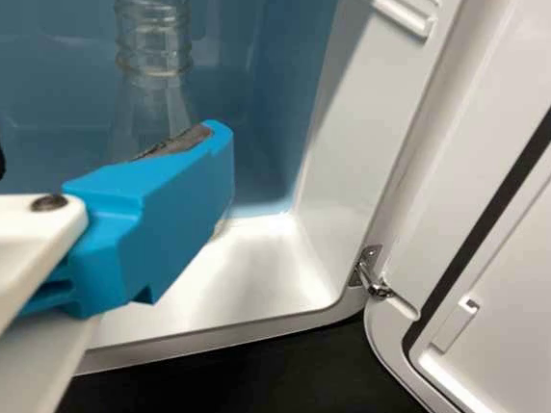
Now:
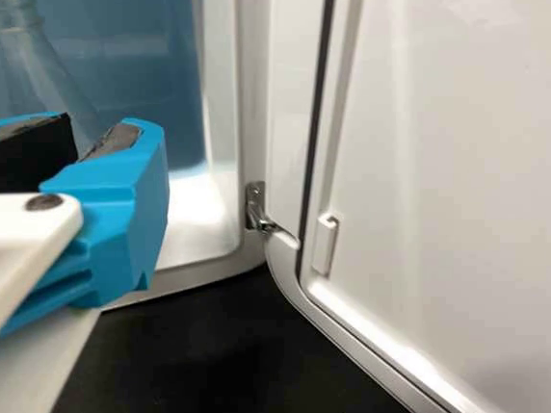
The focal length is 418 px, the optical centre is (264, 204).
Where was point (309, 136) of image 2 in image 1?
[477, 223]
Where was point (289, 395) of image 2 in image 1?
out of view
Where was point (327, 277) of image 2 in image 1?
[443, 353]
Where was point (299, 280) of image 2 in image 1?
[406, 349]
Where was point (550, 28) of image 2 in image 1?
out of view
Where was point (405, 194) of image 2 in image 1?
out of view
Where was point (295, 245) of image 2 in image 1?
[412, 317]
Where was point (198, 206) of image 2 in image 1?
[286, 249]
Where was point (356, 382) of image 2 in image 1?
out of view
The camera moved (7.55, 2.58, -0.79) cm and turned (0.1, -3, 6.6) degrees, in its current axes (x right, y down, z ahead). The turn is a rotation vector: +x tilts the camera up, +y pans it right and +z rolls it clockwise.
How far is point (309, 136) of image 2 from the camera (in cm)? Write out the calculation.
Same point in image 1: (477, 223)
Lens distortion: small
Corrected for the turn = (477, 223) rotated by (-0.1, 3, -6.6) degrees = (506, 198)
Disparity in x = 506 - 309 = 197 px
Pixels from centre = 506 - 264 = 242 px
Depth = (focal length * move right - pixels from centre * move ahead) / disparity = (418 * 7.55 - 242 * (-0.79)) / 197 = (3155.9 - (-191.18)) / 197 = 3347.08 / 197 = 17.0 cm
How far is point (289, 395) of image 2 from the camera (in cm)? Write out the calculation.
Same point in image 1: out of view, so can't triangulate
Estimated depth: about 20.7 cm
